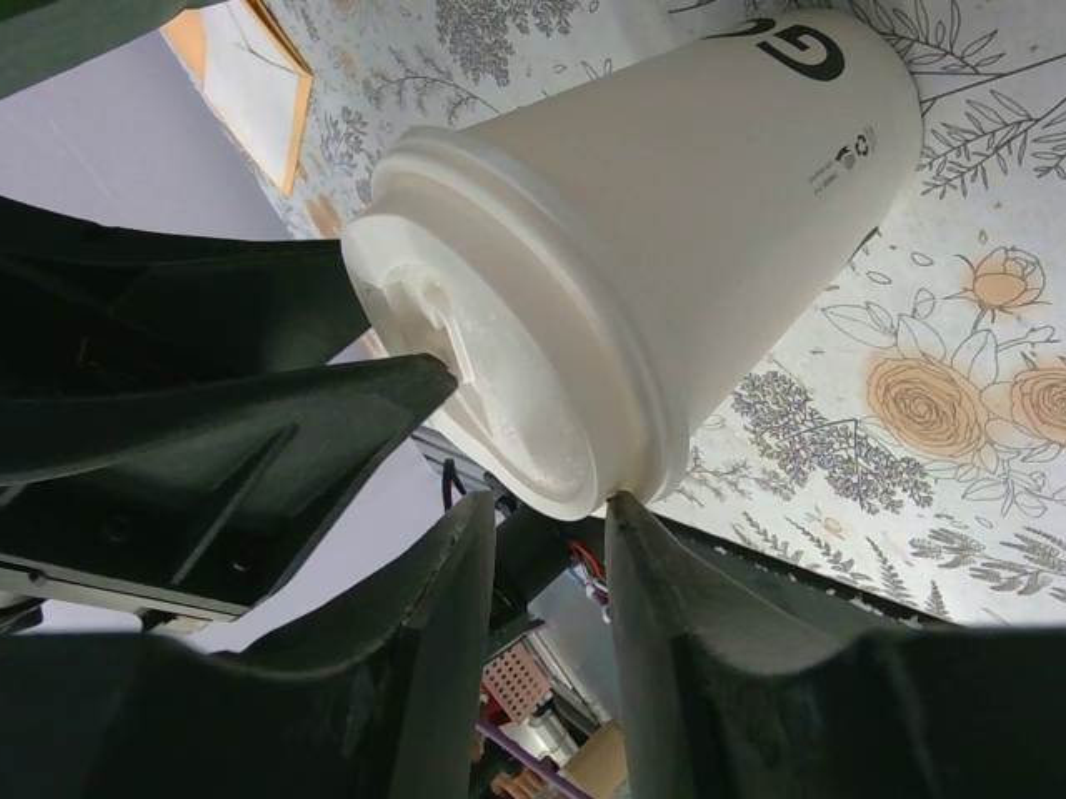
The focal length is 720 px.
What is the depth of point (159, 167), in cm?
66.1
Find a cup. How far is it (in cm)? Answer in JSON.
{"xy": [597, 242], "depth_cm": 11.6}
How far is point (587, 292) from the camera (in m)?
0.115
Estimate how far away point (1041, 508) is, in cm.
21.7
